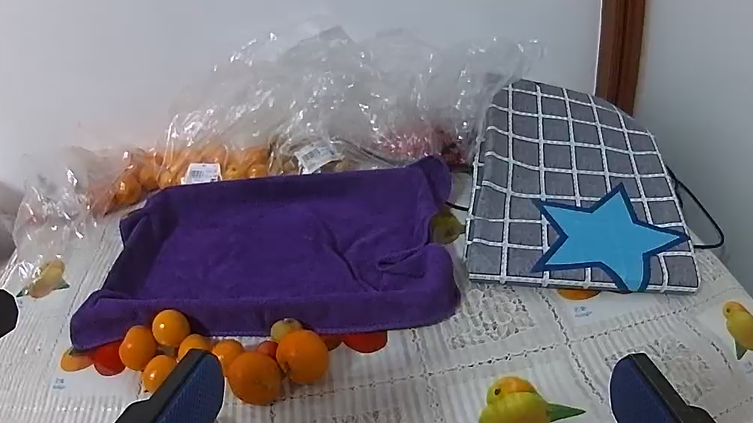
Question: the large orange seen at (301, 353), width
[A] 4 centimetres
[B] 2 centimetres
Answer: A

Question: How far is the large orange seen at (301, 353) from the purple towel seen at (334, 251)?
[A] 8 centimetres
[B] 15 centimetres
Answer: B

Question: What distance is the purple towel seen at (334, 251) from the camera at?
[A] 14 centimetres
[B] 45 centimetres
[C] 25 centimetres
[D] 81 centimetres
Answer: B

